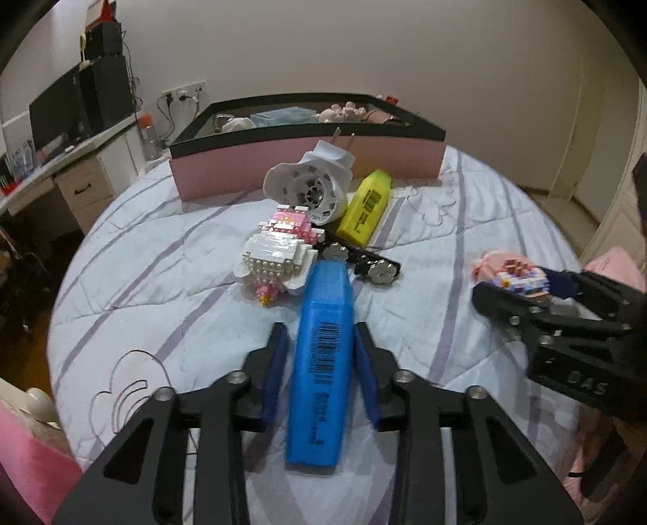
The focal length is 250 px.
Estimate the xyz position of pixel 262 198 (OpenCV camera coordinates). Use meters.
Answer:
(-0.047, -0.058, 0.206)

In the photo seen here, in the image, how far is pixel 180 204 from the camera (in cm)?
20.3

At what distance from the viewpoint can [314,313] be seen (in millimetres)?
111

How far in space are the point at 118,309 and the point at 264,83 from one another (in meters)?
1.312

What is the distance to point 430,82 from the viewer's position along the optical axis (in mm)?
1105

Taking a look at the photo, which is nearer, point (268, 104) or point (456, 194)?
point (456, 194)

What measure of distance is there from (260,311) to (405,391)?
84 millimetres

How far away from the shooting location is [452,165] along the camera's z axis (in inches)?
10.91

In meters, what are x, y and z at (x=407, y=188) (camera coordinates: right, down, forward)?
(0.087, -0.075, 0.223)

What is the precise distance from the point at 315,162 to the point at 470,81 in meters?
1.824

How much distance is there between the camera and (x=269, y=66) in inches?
36.97

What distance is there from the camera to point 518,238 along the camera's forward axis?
17.5 cm

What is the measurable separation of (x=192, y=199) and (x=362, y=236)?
16.3cm

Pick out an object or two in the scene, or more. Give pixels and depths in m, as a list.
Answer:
- pink box [226, 169]: 0.201 m
- blue highlighter [324, 355]: 0.098 m

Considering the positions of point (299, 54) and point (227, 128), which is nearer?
point (227, 128)

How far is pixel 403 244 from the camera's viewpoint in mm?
169

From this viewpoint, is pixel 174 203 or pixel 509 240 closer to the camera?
pixel 509 240

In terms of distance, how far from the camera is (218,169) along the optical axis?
0.653 ft
